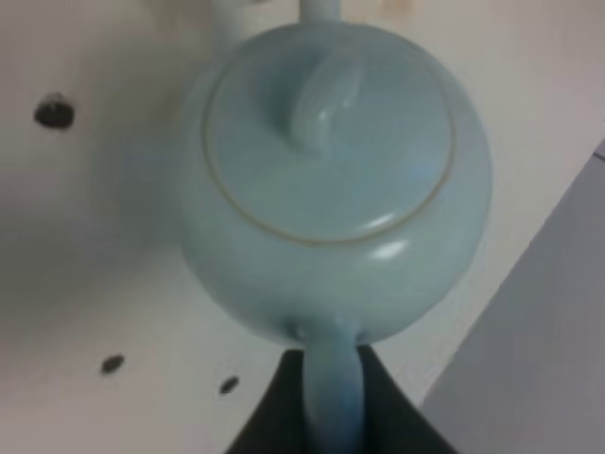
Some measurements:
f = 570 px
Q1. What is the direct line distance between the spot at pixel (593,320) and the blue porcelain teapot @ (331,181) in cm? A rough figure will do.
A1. 49 centimetres.

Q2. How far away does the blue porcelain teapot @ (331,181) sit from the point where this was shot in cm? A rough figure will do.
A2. 11 centimetres.

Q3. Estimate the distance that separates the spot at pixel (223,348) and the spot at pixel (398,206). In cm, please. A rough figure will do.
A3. 20 centimetres.

